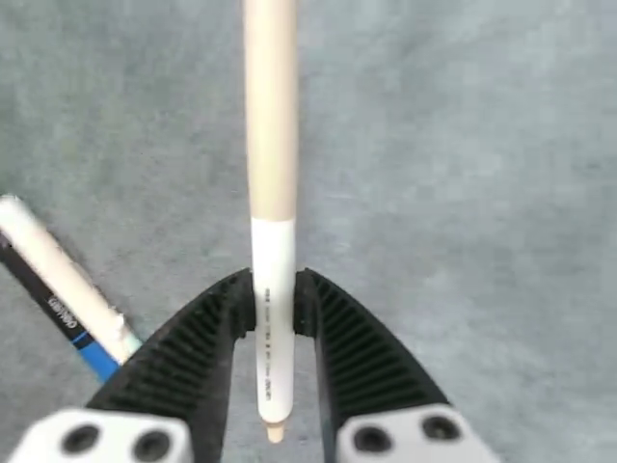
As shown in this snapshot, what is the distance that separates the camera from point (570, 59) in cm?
14.8

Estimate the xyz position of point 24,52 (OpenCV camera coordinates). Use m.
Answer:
(-0.093, -0.058, 0.146)

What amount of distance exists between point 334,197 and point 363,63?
0.048 metres

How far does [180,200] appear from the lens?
0.167m

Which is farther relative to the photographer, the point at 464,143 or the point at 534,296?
the point at 534,296

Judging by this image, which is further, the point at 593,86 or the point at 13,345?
the point at 13,345

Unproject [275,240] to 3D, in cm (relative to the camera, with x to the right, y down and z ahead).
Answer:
(-0.8, 0.4, 11.7)

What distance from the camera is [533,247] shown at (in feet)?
0.576

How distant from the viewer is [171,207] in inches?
6.62

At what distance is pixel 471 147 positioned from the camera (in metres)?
0.160

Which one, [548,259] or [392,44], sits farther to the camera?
[548,259]

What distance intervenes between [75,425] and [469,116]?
146 mm

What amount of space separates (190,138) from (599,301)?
18.0 cm

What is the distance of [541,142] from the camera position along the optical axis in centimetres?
15.9

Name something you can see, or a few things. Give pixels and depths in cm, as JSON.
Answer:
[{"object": "white pen", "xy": [48, 261], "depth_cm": 16.7}, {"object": "beige pen", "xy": [271, 145], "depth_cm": 10.5}, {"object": "blue pen", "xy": [92, 352], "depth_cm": 18.3}]

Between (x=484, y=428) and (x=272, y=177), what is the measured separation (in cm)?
18.0

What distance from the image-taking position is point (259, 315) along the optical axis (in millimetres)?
128

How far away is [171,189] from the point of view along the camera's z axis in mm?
165
